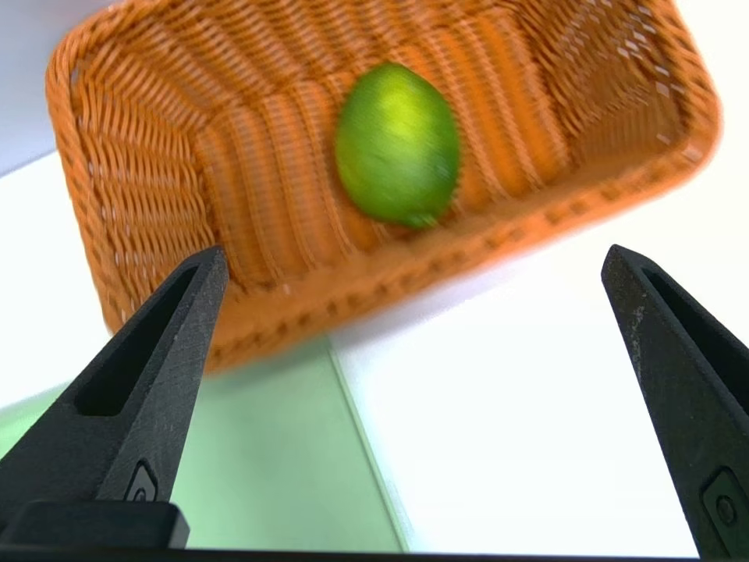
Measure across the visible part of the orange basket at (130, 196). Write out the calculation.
Physical span ≈ 29.9 cm
Edge pixels: (75, 214), (689, 34)
Apparent span = √((689 - 75)² + (214 - 34)²) = 640 px
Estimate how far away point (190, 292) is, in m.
0.101
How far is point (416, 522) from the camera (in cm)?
29.5
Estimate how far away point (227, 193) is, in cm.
32.9
